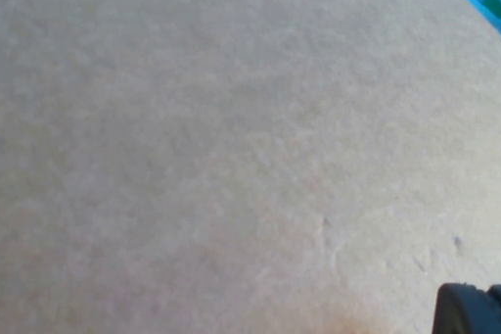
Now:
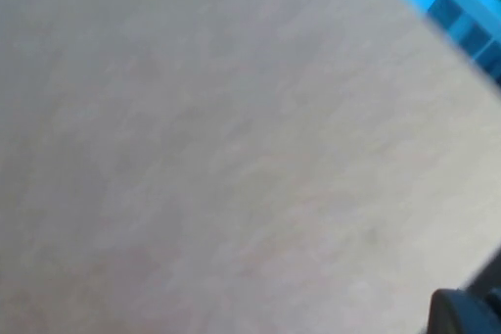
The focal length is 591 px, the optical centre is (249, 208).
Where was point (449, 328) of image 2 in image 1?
on the gripper
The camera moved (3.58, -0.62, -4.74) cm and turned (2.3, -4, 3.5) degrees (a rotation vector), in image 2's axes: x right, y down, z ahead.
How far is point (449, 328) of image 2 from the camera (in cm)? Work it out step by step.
Same point in image 1: it moves with the camera, so can't triangulate
Depth by eye: about 10.2 cm
